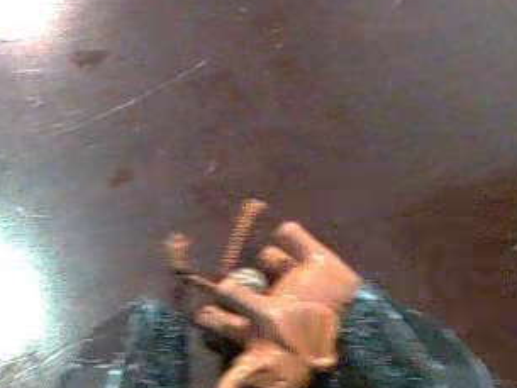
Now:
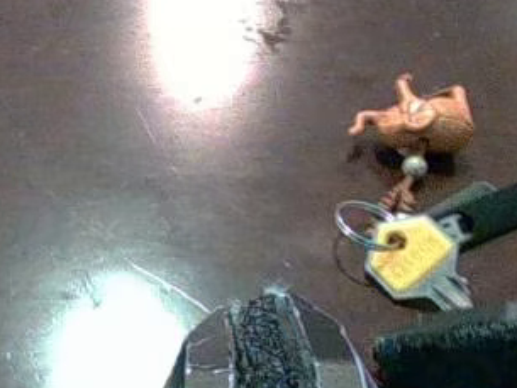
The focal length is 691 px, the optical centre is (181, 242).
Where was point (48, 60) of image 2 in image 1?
out of view
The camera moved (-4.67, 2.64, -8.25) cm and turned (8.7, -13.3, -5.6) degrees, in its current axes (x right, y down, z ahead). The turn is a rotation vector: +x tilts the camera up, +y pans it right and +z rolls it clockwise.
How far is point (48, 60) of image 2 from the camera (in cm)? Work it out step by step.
In image 1: out of view, so can't triangulate
Depth: about 22.8 cm
